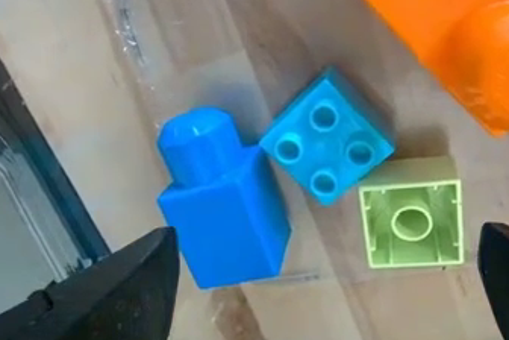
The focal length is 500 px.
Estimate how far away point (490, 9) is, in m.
0.111
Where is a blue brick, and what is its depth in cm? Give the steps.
Location: (221, 202)
Edges: (185, 114), (252, 279)
Apparent size = √((252 − 185)² + (279 − 114)²) = 178 px
Physical size ≈ 6.1 cm
Distance = focal length × physical size / apparent size = 500 × 6.1 / 178 = 17.1 cm
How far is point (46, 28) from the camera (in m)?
0.183
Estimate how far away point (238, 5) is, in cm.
16.8
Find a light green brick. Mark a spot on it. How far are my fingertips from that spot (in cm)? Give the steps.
Where the fingertips would meet: at (342, 253), depth ≈ 10.9 cm
Light green brick: at (409, 193), depth ≈ 16.3 cm
Ahead = object depth − fingertip depth = 16.3 − 10.9 = 5.4 cm
Right of the fingertips ≈ 2.7 cm
Down from the fingertips ≈ -1.1 cm
Distance = √(ahead² + right² + down²) = √(5.4² + 2.7² + (-1.1)²) = 6.1 cm
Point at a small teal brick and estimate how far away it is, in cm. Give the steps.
Location: (329, 141)
Edges: (292, 175), (367, 103)
Apparent size = √((367 − 292)² + (175 − 103)²) = 104 px
Physical size ≈ 3.4 cm
Distance = focal length × physical size / apparent size = 500 × 3.4 / 104 = 16.3 cm
